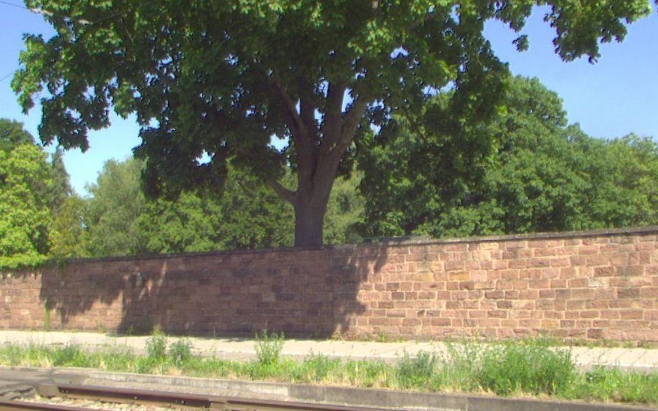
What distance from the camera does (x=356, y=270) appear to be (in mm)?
15511

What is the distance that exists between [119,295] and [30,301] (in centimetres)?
376

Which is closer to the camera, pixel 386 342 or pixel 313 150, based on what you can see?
pixel 386 342

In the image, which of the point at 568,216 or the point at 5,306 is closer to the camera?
the point at 5,306

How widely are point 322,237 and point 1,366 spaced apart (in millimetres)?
7749

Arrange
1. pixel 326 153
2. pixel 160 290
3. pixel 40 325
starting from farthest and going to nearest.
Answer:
pixel 40 325 > pixel 160 290 > pixel 326 153

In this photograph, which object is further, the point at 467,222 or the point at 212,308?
the point at 467,222

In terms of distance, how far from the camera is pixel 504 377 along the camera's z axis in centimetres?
852

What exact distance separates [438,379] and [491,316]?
220 inches

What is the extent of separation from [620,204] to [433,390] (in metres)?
50.4

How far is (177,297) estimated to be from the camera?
59.2ft

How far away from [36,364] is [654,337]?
35.5ft

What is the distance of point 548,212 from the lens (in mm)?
57072

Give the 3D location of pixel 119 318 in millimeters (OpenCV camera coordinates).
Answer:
(-5710, 2946, 19010)

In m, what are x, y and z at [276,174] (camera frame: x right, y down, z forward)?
(-1.16, -0.62, 15.84)

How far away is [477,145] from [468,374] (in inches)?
461

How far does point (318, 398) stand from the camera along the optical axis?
9024 mm

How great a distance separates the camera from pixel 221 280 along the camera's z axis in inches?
683

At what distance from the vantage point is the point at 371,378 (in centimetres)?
908

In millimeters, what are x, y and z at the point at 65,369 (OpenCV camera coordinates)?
(-4468, 2658, 11661)

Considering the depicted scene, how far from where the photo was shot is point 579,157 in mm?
51835

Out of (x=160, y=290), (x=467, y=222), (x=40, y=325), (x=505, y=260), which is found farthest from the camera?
(x=467, y=222)

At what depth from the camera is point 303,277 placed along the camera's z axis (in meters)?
16.2
